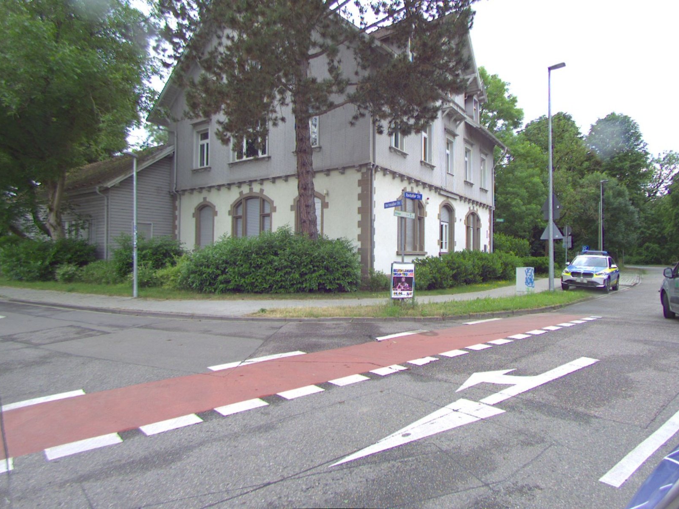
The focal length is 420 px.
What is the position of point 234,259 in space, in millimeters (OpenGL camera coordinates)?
(-3371, -159, -13464)

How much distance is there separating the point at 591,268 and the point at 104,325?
18.3m

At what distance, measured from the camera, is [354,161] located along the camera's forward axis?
16443 millimetres

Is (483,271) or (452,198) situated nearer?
(483,271)

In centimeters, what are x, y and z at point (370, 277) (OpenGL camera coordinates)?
(113, -78, -1520)

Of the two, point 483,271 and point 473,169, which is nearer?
point 483,271

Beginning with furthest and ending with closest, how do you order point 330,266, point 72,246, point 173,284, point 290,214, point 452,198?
point 452,198 > point 72,246 > point 290,214 > point 173,284 > point 330,266

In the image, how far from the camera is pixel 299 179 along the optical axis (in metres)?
14.6

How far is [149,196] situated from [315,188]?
1053 cm

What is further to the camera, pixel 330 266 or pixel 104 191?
pixel 104 191

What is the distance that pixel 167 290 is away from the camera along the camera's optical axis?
47.2 feet

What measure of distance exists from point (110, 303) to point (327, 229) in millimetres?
8377

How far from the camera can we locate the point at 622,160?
2155 inches

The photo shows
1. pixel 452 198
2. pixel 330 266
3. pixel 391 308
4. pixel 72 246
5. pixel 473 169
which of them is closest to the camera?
pixel 391 308

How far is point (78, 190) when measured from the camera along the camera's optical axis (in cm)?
2197

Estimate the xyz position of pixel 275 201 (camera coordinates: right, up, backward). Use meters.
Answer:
(-2.92, 2.34, -19.13)

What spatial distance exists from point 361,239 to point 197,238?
10541mm

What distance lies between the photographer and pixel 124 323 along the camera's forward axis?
939 centimetres

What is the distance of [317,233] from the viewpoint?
58.9ft

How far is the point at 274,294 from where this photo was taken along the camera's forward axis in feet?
43.6

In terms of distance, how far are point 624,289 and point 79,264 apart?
1035 inches

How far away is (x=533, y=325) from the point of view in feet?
29.0

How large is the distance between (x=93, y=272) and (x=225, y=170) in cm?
736
